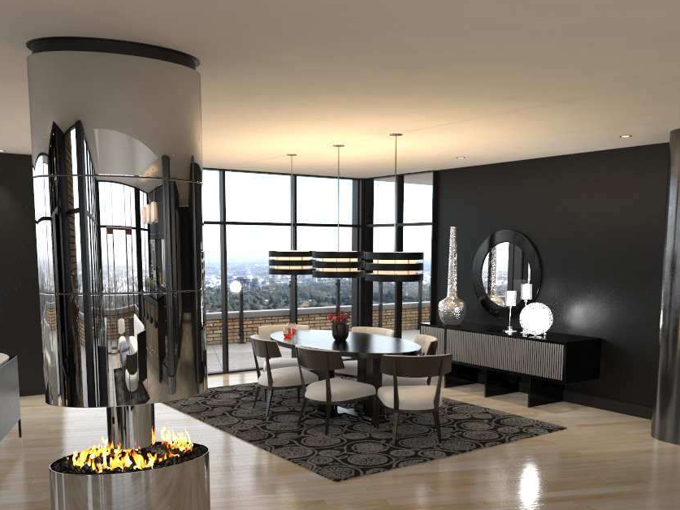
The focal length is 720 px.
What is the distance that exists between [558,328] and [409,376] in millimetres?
2732

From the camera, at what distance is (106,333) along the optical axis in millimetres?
3675

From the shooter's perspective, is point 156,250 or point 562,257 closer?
point 156,250

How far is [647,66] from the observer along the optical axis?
13.7ft

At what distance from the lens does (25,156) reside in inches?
323

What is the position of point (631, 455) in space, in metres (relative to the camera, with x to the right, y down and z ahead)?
(2.44, 1.67, 5.83)

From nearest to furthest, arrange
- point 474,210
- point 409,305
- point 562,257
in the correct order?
point 562,257 < point 474,210 < point 409,305

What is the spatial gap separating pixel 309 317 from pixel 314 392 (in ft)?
12.9

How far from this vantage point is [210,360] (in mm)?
9590

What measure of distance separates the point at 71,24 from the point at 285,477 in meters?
3.35

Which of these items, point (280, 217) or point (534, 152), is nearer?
point (534, 152)

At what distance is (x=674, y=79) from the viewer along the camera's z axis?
14.7 feet

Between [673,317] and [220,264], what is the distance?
569 centimetres

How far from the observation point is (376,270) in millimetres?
6474

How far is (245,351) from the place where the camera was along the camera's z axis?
9894mm

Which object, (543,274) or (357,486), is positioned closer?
(357,486)

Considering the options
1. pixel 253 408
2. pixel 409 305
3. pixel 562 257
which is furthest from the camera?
pixel 409 305

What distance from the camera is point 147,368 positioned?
3.76 meters

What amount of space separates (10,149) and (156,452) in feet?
16.8

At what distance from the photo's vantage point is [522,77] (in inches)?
176

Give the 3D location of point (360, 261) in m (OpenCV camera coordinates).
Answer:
(0.20, 0.07, 7.26)

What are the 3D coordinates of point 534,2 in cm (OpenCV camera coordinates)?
(80, -104, 313)

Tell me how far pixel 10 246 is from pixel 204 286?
496cm
